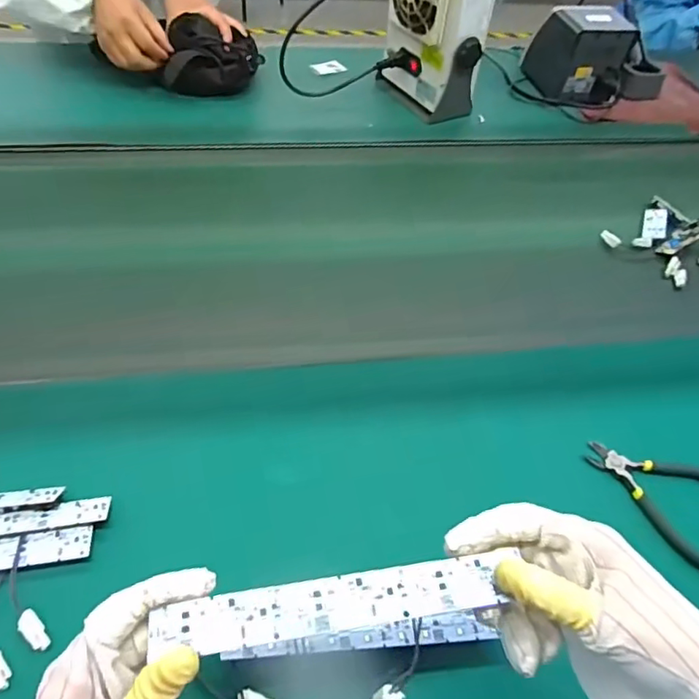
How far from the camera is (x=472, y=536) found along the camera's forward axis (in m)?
0.305

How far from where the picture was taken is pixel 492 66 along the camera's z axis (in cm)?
95.2

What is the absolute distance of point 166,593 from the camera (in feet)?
0.862

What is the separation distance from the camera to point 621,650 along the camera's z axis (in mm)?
267

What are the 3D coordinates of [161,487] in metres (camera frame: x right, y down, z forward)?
(-0.216, 0.155, 0.603)

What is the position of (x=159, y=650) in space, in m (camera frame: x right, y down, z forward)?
(-0.089, 0.139, 0.254)

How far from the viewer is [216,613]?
26.6 cm

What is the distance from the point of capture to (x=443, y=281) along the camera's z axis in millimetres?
981

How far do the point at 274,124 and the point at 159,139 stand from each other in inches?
7.55

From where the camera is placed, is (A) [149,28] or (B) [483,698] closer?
(B) [483,698]

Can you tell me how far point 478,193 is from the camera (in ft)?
2.923

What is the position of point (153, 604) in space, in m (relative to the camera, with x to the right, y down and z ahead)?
(-0.095, 0.120, 0.258)

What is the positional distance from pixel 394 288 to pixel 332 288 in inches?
5.13

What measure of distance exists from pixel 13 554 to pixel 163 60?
28.56 inches

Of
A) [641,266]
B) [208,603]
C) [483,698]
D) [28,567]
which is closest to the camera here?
[208,603]

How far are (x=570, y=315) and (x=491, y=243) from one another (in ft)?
0.589

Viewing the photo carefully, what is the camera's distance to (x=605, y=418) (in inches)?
30.74

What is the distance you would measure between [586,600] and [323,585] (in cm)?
12.8

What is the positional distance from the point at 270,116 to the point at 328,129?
100 mm

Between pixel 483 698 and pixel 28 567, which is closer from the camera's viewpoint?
pixel 28 567

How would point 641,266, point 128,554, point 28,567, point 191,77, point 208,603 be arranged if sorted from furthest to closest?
point 191,77
point 641,266
point 128,554
point 28,567
point 208,603

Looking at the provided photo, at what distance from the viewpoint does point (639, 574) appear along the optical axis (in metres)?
0.287
